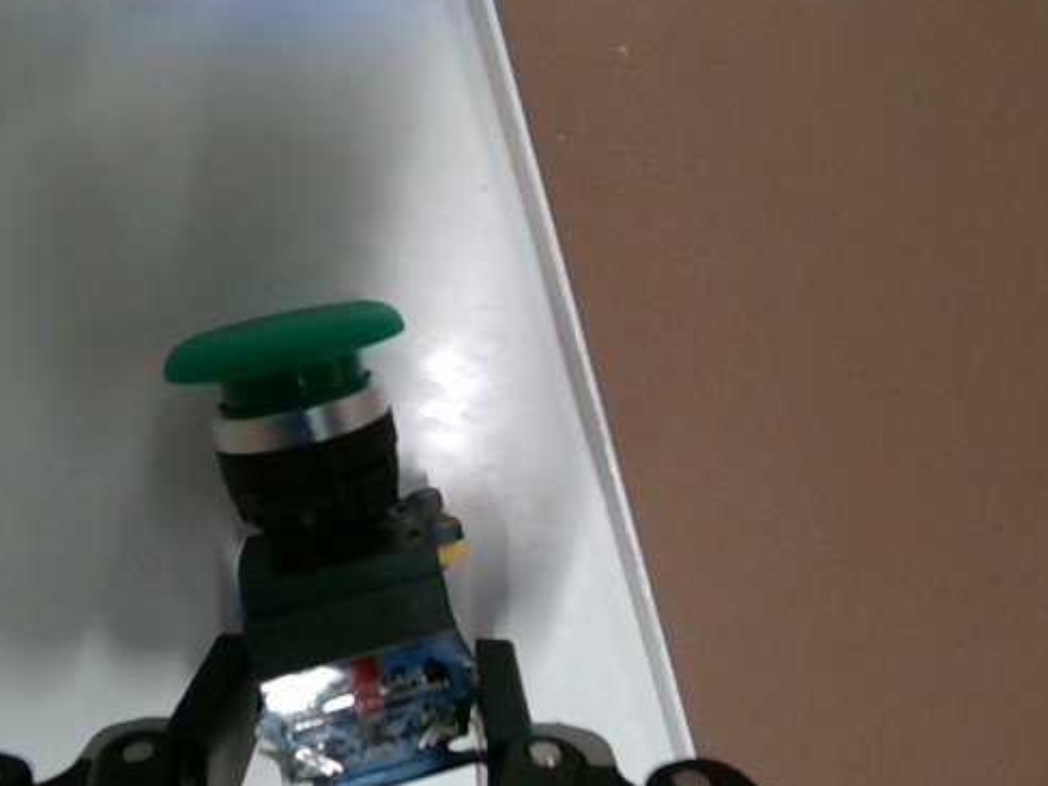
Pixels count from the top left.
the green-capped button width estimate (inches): 0.6
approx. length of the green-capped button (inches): 1.3
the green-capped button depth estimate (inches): 5.3
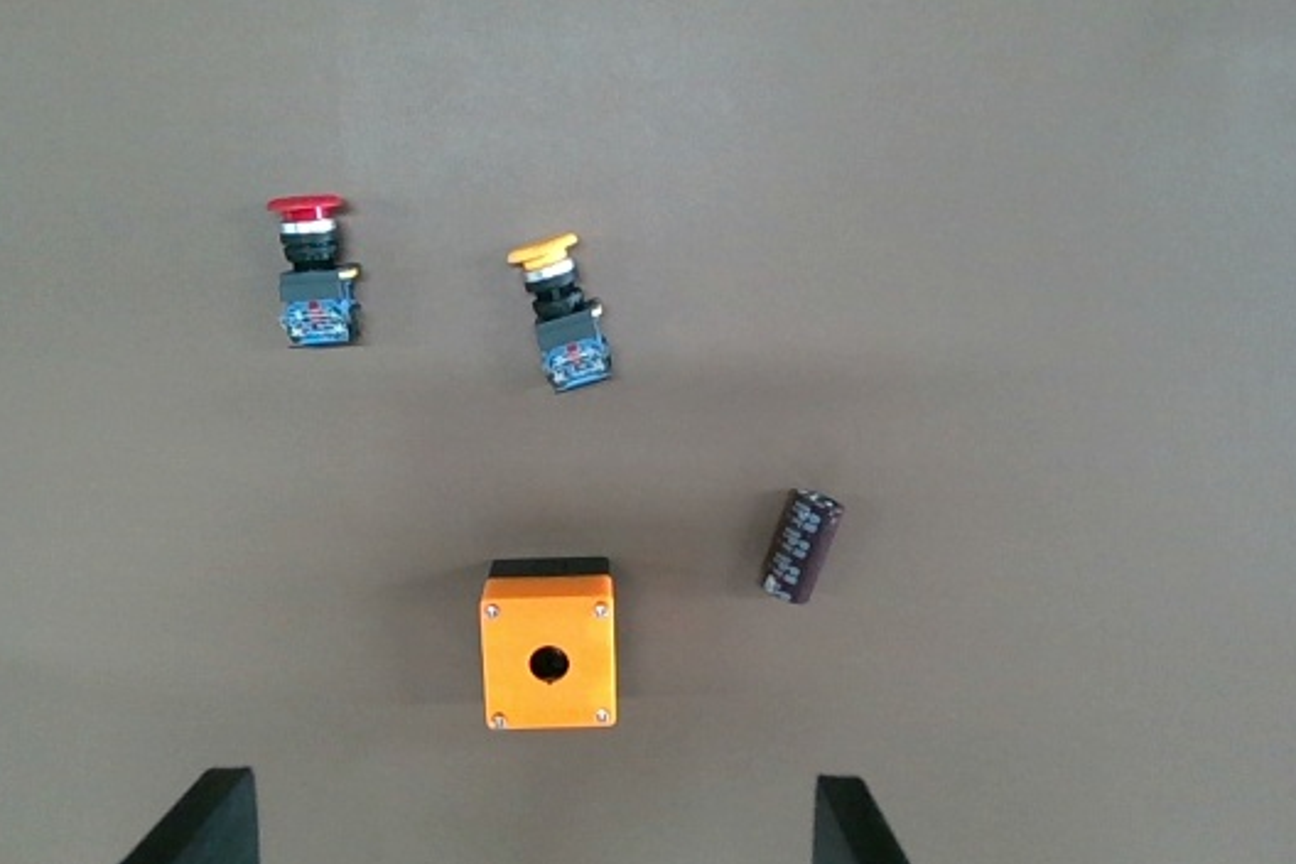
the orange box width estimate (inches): 2.8
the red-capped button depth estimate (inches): 19.4
